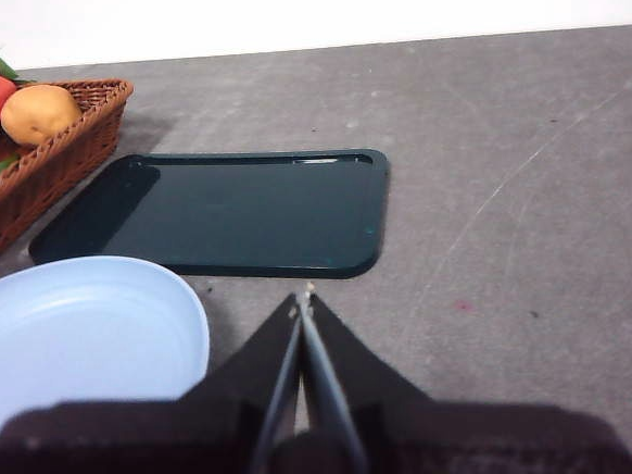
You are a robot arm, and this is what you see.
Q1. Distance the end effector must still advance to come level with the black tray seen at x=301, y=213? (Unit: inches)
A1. About 9.2 inches.

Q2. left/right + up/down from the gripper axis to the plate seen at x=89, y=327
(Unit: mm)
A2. The in-plane displacement from the gripper axis to the plate seen at x=89, y=327 amounts to 132 millimeters left and 106 millimeters down.

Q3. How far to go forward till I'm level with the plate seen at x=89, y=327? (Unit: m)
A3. It's 0.145 meters.

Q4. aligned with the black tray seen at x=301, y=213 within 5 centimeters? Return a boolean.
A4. False

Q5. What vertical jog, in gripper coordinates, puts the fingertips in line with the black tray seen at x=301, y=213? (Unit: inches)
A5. The up/down move of the end effector in its own frame that lines it up with the black tray seen at x=301, y=213 is 2.5 inches down.

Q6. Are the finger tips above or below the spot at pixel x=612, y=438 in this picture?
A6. The finger tips appear above the spot at pixel x=612, y=438 in the picture.

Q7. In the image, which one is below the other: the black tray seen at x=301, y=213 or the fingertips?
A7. In the image, the fingertips are below the black tray seen at x=301, y=213.

